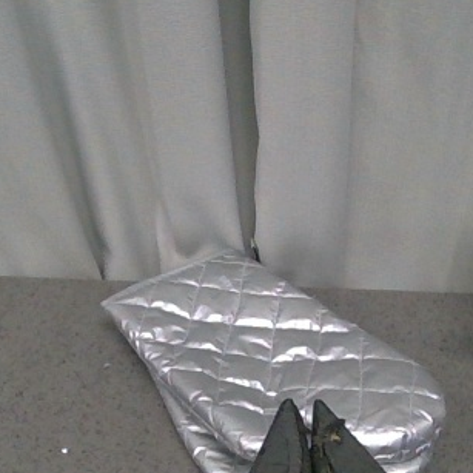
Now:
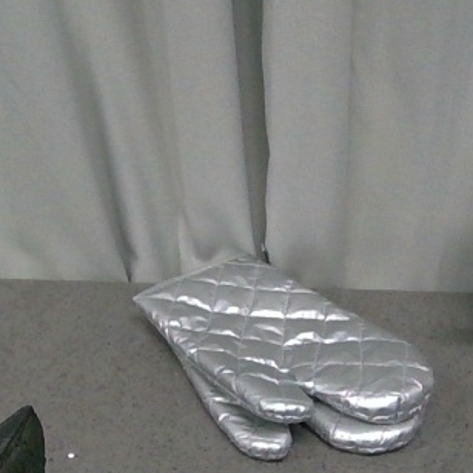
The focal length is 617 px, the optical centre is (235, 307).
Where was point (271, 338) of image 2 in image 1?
[258, 352]
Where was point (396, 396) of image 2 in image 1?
[402, 432]
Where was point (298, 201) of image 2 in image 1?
[291, 191]
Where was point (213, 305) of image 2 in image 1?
[192, 312]
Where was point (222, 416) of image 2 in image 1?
[198, 450]
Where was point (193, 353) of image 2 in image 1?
[166, 373]
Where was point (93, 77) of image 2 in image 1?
[53, 46]
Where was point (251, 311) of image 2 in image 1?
[236, 320]
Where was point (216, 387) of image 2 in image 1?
[192, 415]
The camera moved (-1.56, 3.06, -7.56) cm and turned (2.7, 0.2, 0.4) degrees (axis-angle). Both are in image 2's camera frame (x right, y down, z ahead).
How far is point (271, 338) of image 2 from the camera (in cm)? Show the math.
Same point in image 1: (258, 352)
Lens distortion: small
Corrected for the turn = (258, 352) rotated by (-2.7, -0.2, -0.4) degrees = (256, 381)
Disparity in y = 381 - 338 = 43 px
Pixels from centre = 381 - 307 = 74 px
Depth = (focal length · move down - pixels from centre · move ahead) / disparity = (617 · 3.06 - 74 · (-7.56)) / 43 = (1888.02 - (-559.44)) / 43 = 2447.46 / 43 = 56.9 cm
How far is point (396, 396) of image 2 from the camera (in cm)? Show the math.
Same point in image 1: (402, 432)
Lens distortion: small
Corrected for the turn = (402, 432) rotated by (-2.7, -0.2, -0.4) degrees = (402, 461)
Disparity in y = 461 - 396 = 65 px
Pixels from centre = 461 - 307 = 154 px
Depth = (focal length · move down - pixels from centre · move ahead) / disparity = (617 · 3.06 - 154 · (-7.56)) / 65 = (1888.02 - (-1164.24)) / 65 = 3052.26 / 65 = 47.0 cm
